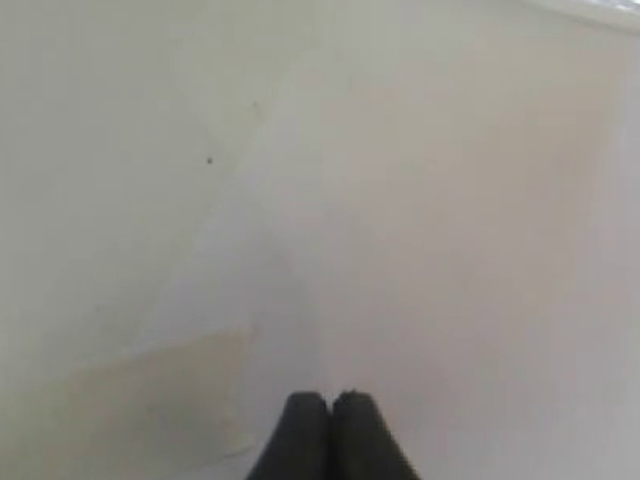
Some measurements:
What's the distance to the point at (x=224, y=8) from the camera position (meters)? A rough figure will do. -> 0.12
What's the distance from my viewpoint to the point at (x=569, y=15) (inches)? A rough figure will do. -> 6
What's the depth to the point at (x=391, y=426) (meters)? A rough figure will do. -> 0.13
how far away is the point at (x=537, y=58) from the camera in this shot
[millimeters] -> 153
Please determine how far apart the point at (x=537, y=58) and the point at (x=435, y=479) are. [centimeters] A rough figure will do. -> 8
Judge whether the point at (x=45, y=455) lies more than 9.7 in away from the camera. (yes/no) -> No
